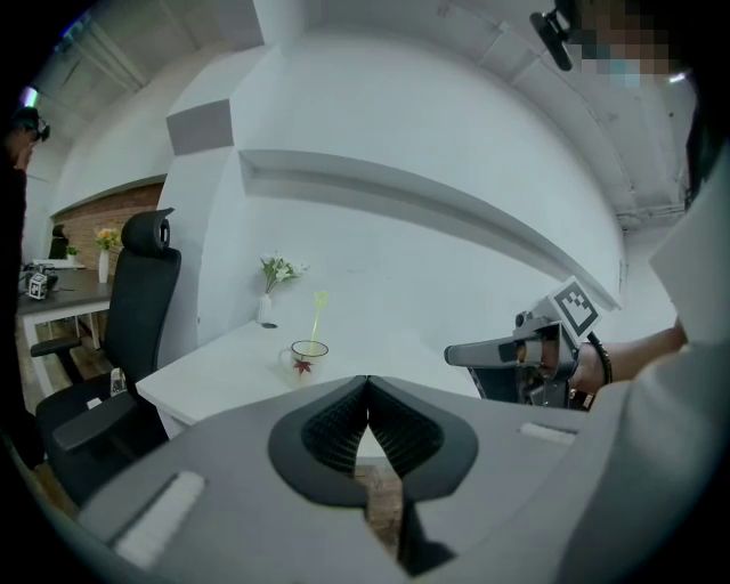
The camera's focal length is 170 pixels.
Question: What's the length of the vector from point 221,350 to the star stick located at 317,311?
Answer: 415 millimeters.

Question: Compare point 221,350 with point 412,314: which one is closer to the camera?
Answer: Point 221,350.

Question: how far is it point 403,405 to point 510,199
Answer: 1061 millimeters.

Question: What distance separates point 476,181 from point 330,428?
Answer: 947 millimeters.

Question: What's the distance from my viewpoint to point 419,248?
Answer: 779 millimeters.

